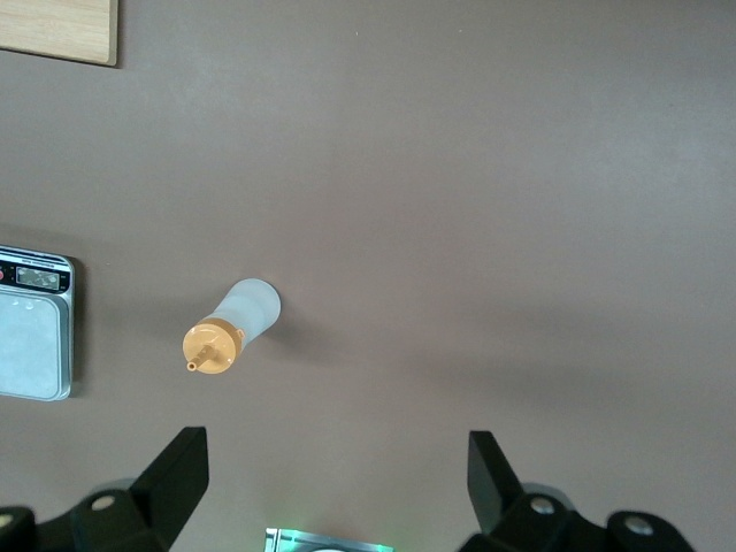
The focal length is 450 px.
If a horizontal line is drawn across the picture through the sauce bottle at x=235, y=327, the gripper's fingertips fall below it.
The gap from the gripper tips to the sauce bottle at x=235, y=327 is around 31.3 centimetres.
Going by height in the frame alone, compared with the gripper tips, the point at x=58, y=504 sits lower.
